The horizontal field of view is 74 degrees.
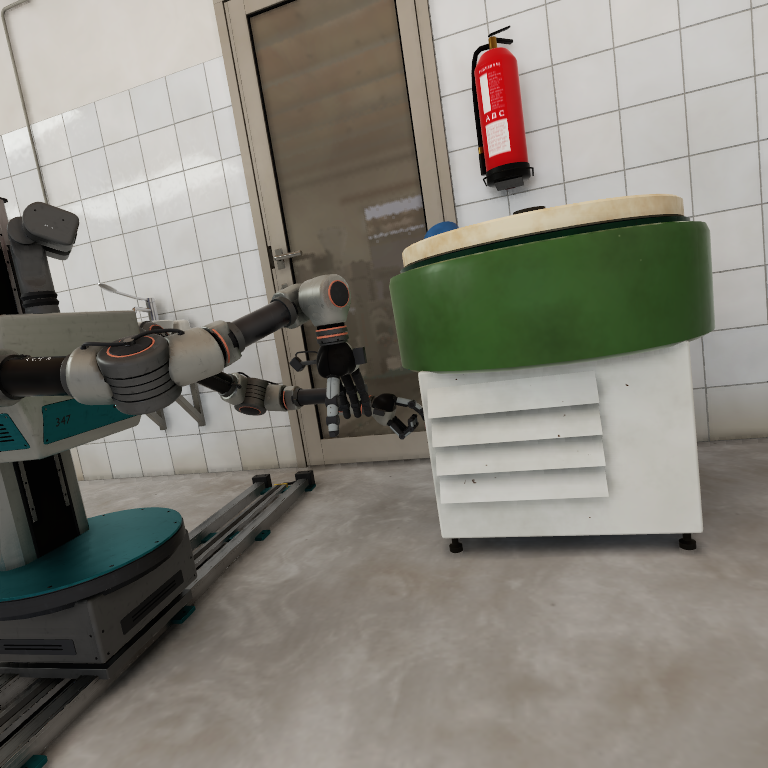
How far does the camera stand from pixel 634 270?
41.63 inches

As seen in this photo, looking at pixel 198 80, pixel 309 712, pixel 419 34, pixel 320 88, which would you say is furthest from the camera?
pixel 198 80

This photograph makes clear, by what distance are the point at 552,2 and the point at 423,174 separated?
2.375 feet

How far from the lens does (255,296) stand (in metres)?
2.365

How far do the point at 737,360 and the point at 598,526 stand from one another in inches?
41.99

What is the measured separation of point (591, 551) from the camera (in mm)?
1267

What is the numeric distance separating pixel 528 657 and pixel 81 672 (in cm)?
88.1

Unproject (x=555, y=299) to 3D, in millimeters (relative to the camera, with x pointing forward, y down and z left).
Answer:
(1069, -178, -361)

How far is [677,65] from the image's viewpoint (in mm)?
1748

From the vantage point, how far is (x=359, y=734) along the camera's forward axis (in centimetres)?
81.9

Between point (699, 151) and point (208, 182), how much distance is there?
1989 mm

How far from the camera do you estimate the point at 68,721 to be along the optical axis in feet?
3.080

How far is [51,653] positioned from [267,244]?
5.724 feet

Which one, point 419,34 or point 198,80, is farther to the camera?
point 198,80

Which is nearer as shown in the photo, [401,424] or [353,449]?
[401,424]

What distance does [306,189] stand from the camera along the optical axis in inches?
87.09

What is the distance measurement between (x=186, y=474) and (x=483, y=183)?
2.011 m

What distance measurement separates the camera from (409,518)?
5.391ft

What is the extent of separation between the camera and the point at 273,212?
7.406 feet

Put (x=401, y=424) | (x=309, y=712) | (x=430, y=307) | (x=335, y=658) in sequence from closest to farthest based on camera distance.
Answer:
(x=309, y=712)
(x=335, y=658)
(x=430, y=307)
(x=401, y=424)

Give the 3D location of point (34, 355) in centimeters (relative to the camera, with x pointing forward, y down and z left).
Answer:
(94.9, -5.3, 65.2)

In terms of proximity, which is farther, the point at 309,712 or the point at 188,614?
the point at 188,614

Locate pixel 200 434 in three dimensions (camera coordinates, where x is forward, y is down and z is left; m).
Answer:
(2.589, 0.257, 0.934)
